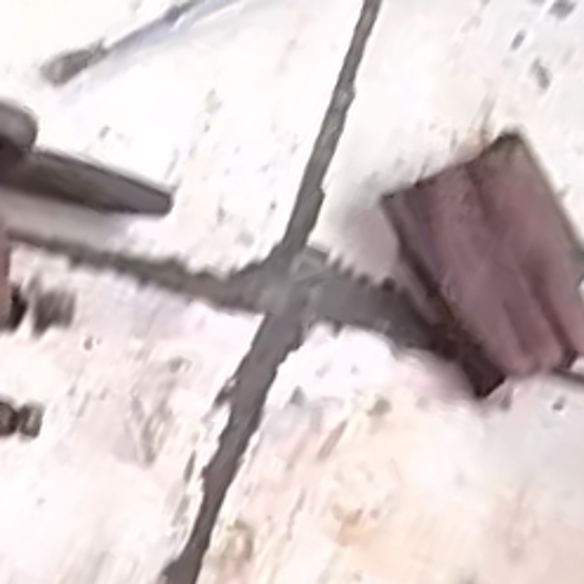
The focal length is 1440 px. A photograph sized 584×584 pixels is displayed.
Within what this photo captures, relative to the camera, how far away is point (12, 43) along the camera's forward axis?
2.272ft

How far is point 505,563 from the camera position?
0.576 metres

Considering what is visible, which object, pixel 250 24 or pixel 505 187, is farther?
pixel 250 24

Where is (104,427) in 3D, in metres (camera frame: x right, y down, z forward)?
(-0.080, 0.058, 0.618)

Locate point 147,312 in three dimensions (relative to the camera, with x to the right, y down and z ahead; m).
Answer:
(-0.064, 0.009, 0.638)

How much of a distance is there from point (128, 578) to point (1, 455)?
0.264ft

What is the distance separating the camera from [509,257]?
60.8 centimetres

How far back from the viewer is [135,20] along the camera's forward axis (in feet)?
2.291

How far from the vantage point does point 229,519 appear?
0.597 meters

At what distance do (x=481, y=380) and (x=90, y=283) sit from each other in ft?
0.587

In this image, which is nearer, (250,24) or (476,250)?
(476,250)

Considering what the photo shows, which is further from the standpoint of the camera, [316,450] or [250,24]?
[250,24]

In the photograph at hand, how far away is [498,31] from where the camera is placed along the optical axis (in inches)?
26.66

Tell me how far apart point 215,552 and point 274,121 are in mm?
203

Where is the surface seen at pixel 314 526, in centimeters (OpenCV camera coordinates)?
(0.9, 9.7, 59.1)

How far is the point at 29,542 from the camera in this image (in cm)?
59.9

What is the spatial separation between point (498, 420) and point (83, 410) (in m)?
0.178

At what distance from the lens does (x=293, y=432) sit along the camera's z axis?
1.999 ft

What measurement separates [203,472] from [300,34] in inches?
8.55

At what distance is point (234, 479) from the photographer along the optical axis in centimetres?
60.4

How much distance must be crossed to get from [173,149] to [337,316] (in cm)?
11.3
